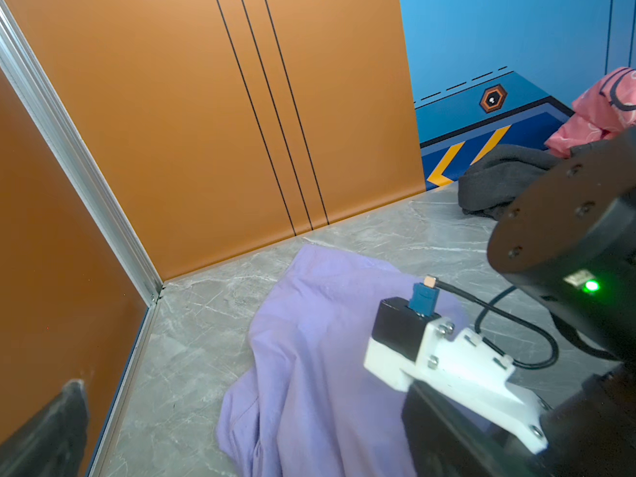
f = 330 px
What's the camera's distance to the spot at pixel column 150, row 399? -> Approx. 43.3 cm
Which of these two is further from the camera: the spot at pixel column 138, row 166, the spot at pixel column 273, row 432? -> The spot at pixel column 138, row 166
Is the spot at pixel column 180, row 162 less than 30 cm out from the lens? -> No
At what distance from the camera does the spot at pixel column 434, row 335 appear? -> Approx. 21.6 cm
